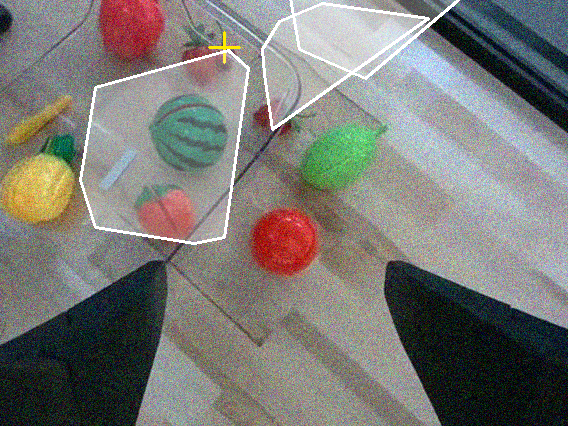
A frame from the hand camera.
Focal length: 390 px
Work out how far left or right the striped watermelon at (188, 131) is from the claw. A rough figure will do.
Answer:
2 inches left
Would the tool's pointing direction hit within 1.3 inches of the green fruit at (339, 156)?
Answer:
No
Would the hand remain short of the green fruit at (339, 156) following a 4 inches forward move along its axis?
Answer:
Yes
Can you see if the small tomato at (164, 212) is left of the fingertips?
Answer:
Yes
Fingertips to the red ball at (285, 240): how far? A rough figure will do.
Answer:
7 inches
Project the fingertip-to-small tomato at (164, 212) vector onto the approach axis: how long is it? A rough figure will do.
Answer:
7 inches
